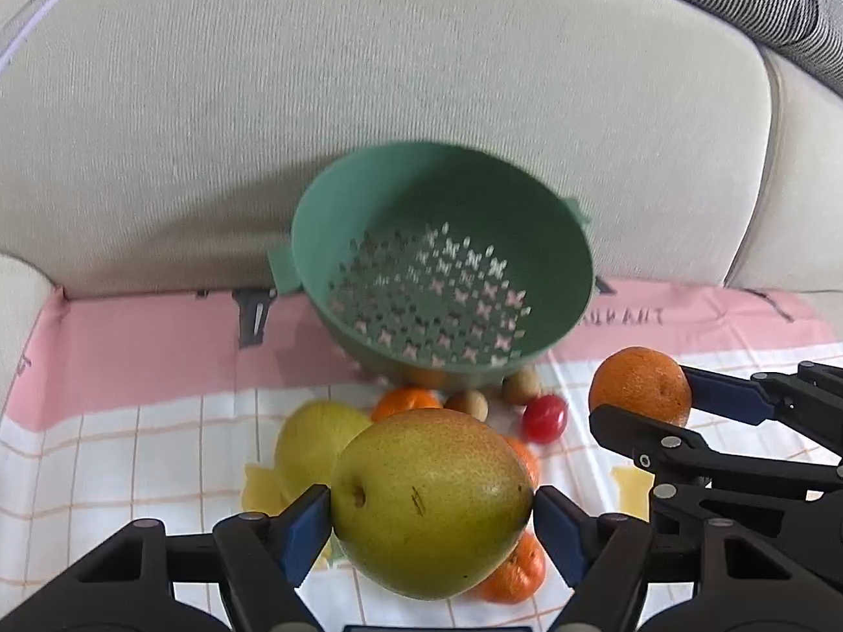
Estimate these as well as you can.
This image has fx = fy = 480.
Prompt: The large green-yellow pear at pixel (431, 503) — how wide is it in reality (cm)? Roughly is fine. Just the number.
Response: 6

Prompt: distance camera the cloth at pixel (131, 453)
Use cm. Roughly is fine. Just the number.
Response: 26

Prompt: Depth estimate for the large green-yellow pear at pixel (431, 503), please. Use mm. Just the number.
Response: 118

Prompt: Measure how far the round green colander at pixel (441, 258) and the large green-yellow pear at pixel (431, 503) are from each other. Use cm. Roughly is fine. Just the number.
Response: 30

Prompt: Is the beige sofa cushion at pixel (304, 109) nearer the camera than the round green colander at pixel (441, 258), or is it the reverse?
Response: beige sofa cushion

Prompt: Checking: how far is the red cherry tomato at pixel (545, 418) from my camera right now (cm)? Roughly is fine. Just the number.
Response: 30

